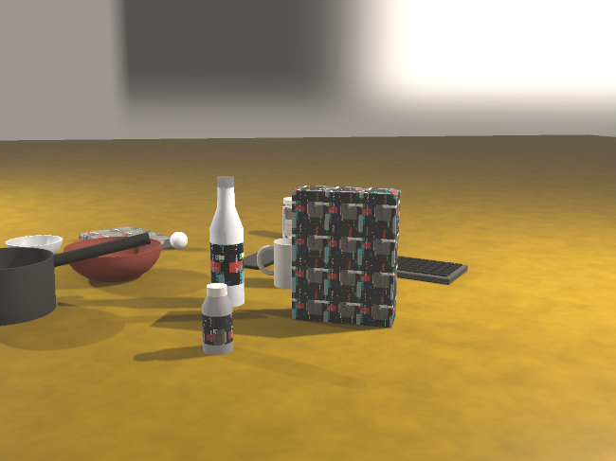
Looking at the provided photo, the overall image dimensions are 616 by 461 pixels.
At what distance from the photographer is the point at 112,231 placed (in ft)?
5.77

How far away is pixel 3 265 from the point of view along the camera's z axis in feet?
4.06

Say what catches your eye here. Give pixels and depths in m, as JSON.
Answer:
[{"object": "pot", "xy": [14, 286], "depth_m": 1.098}, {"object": "box", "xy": [345, 255], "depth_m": 1.097}, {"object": "bowl", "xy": [116, 264], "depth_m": 1.303}, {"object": "bottle", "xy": [217, 320], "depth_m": 0.973}]

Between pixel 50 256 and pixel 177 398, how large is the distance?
1.558 ft

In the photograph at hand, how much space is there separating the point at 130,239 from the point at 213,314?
1.067 ft

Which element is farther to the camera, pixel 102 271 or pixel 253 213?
pixel 253 213

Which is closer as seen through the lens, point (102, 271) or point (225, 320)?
point (225, 320)

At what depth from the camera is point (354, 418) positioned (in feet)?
2.60

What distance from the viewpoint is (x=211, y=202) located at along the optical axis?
238.6cm

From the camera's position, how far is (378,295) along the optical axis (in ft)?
3.60

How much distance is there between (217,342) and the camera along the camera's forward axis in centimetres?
97.9

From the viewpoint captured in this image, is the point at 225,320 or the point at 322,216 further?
the point at 322,216

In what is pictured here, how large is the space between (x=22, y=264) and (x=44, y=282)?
0.433 feet

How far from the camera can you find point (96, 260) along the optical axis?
4.250 ft

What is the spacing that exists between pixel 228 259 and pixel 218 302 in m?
0.22

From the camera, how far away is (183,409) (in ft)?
2.67

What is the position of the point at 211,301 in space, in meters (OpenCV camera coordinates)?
(-0.139, 0.103, 0.973)

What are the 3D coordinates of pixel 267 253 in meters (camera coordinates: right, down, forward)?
(-0.095, 0.054, 1.585)
